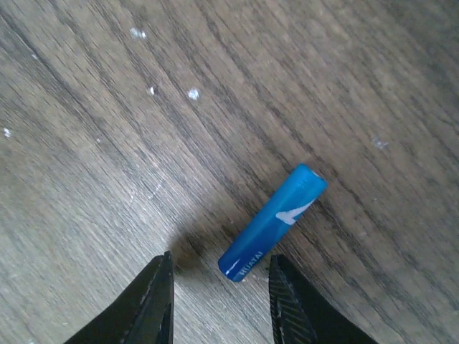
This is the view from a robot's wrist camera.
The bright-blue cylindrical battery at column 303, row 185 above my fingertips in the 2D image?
yes

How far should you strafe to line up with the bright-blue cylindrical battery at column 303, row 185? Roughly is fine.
2 cm right

